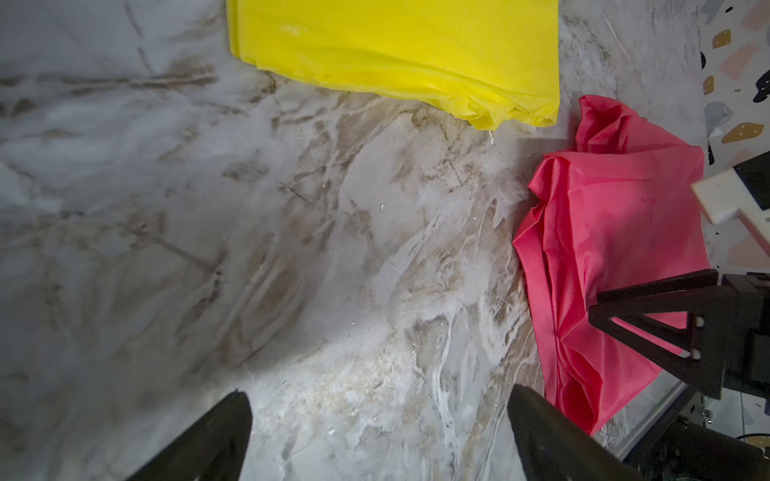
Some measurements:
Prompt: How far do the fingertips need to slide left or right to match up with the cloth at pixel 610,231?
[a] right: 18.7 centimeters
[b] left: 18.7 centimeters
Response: a

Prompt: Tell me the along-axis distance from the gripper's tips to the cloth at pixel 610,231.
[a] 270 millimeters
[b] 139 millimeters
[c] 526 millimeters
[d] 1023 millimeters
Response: b

